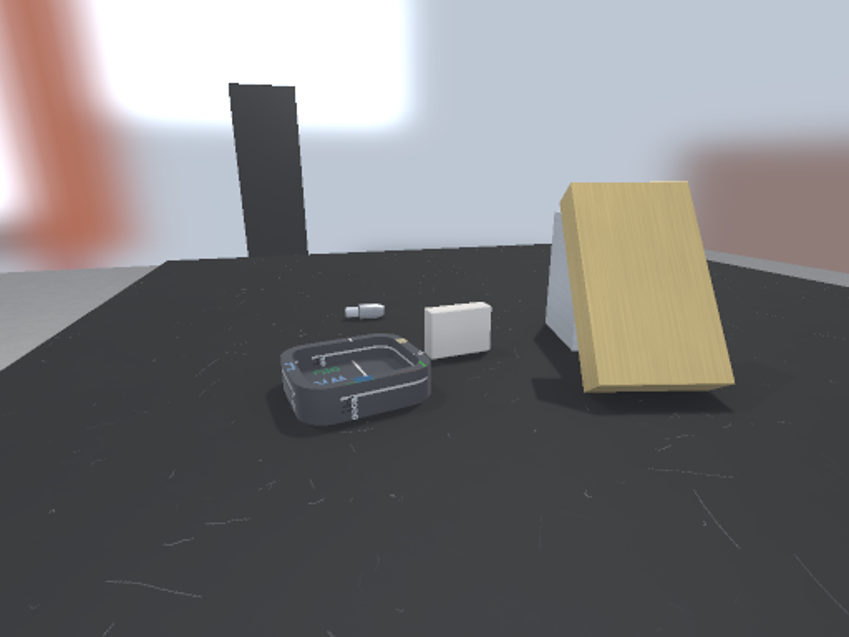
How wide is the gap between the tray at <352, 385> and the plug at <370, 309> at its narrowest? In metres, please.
0.11
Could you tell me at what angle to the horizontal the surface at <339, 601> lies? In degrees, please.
0
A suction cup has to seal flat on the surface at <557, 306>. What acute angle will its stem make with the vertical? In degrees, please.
90
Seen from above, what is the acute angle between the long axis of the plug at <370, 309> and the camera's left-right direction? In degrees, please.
11
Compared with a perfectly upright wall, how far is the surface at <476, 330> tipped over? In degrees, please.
0
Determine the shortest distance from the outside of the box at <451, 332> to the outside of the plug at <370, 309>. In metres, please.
0.10
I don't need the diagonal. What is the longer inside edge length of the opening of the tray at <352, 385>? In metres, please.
0.07
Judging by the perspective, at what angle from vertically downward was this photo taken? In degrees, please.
73
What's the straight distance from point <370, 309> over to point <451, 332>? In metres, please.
0.12
